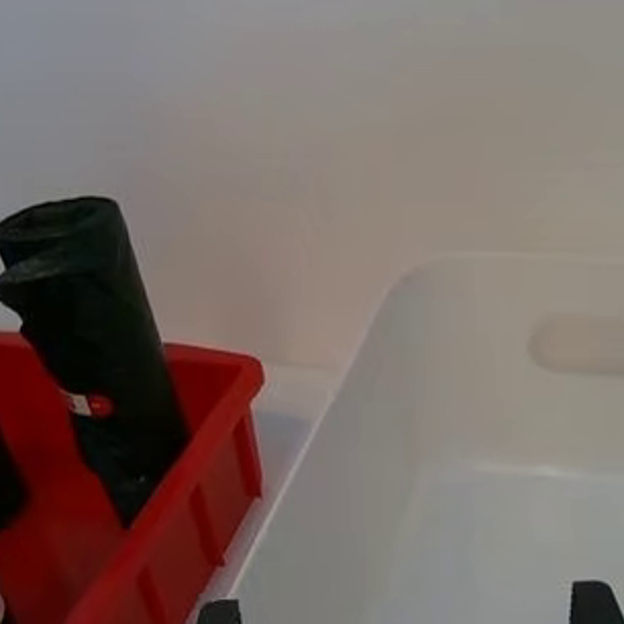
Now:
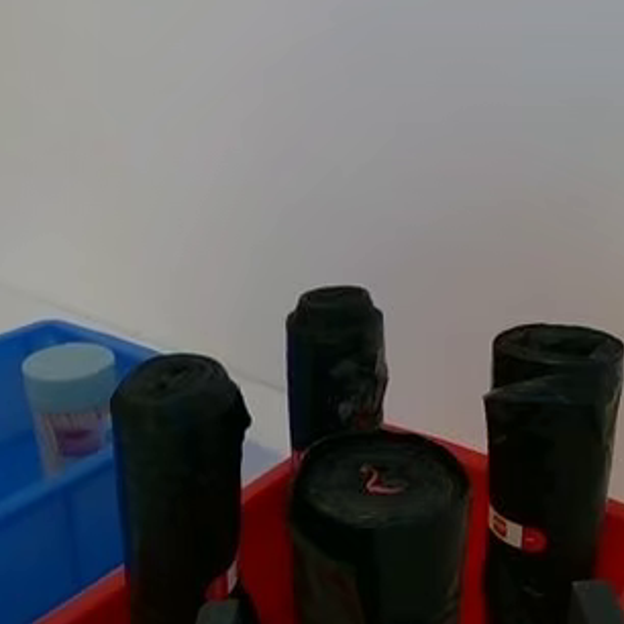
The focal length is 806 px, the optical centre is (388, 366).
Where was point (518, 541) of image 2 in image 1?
[87, 409]
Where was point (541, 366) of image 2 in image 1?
[35, 243]
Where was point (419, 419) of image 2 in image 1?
hidden
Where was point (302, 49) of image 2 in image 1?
out of view
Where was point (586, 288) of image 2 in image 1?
[162, 154]
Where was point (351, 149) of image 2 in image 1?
out of view
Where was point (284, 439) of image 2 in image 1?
out of view
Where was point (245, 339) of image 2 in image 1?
out of view
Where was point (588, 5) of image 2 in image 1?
out of view
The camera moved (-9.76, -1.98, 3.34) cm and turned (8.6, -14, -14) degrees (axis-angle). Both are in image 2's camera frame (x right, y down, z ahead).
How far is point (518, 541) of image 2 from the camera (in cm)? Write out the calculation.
Match in image 1: (87, 409)
Lens distortion: small
Corrected for the turn = (87, 409) rotated by (-8.6, 14, 14) degrees = (277, 477)
Shift in x = 277 - 518 = -241 px
Pixels from centre = 277 - 388 = -111 px
Depth = (focal length × move right - pixels from centre × move ahead) / shift = (806 × (-9.76) - (-111) × 3.34) / (-241) = (-7866.56 - (-370.74)) / (-241) = -7495.82 / (-241) = 31.1 cm
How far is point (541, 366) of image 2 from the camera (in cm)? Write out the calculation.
Match in image 1: (35, 243)
Lens distortion: small
Corrected for the turn = (35, 243) rotated by (-8.6, 14, 14) degrees = (275, 317)
Shift in x = 275 - 541 = -266 px
Pixels from centre = 275 - 388 = -113 px
Depth = (focal length × move right - pixels from centre × move ahead) / shift = (806 × (-9.76) - (-113) × 3.34) / (-266) = (-7866.56 - (-377.42)) / (-266) = -7489.14 / (-266) = 28.2 cm
